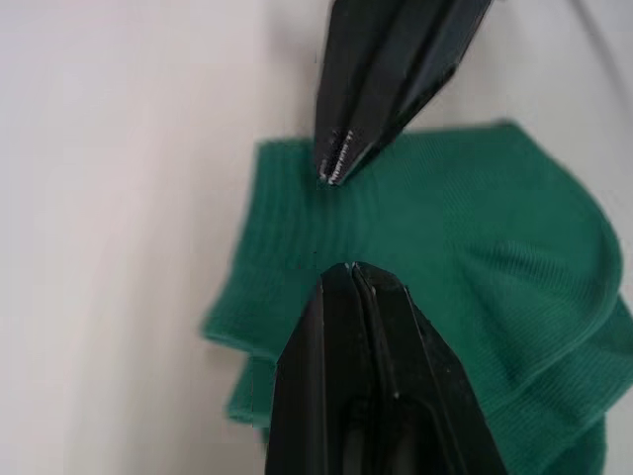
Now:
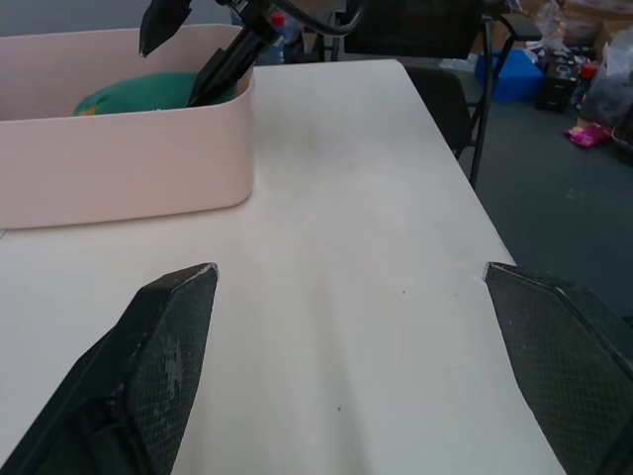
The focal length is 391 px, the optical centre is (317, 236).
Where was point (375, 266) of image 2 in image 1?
out of view
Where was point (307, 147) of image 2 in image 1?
out of view
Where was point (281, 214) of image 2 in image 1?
out of view
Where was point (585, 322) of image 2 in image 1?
on the gripper
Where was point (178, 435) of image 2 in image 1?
on the gripper
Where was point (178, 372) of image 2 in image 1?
on the gripper
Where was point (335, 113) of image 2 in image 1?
out of view
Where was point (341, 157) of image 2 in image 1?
out of view
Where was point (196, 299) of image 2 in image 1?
on the gripper
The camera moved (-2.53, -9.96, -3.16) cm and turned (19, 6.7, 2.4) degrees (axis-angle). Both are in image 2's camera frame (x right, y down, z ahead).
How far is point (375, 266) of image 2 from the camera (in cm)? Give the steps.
Match in image 1: out of view, so can't triangulate
Depth by eye ≈ 28.9 cm
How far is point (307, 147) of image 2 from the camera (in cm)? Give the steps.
Match in image 1: out of view, so can't triangulate
Depth by eye ≈ 40.6 cm
